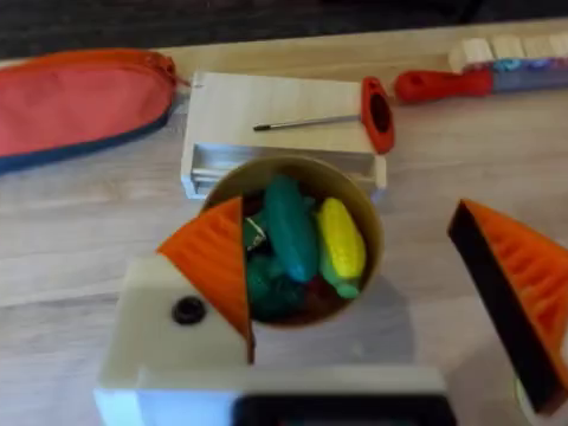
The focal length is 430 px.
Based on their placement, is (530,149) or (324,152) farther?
(530,149)

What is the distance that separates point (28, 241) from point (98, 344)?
13.5 cm

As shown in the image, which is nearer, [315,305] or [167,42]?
[315,305]

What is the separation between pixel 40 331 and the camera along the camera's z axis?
1.281 feet

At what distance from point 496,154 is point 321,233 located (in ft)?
0.878

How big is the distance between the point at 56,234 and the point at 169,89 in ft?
0.652

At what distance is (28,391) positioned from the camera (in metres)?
0.369

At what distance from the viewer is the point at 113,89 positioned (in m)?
0.430

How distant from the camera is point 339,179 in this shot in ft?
1.244

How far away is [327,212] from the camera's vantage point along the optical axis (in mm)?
365

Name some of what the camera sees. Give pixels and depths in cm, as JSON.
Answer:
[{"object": "bucket", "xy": [301, 253], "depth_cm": 34.4}, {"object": "red zip pouch", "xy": [47, 108], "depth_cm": 41.1}, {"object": "pale wooden block", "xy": [241, 104], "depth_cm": 46.1}]

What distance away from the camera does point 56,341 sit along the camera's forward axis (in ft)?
1.274

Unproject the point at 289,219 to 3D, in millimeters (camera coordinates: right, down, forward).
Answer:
(4, 5, 359)

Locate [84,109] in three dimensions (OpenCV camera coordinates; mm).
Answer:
(-203, -106, 423)

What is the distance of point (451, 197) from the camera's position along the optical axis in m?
0.480

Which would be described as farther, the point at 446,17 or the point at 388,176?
the point at 446,17

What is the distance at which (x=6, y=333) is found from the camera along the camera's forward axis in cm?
38.8

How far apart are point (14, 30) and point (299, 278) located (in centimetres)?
201.2
